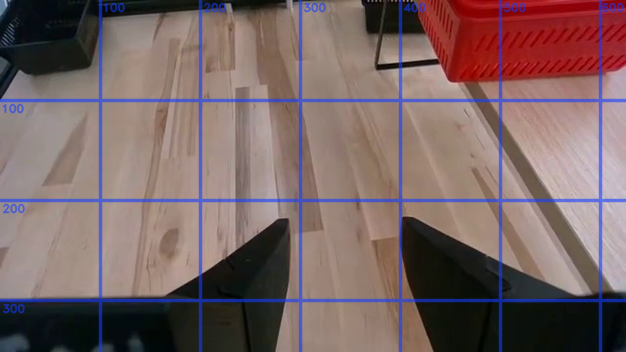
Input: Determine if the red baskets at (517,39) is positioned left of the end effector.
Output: no
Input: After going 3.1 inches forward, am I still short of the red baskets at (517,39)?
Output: yes
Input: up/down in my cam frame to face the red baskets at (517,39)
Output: up
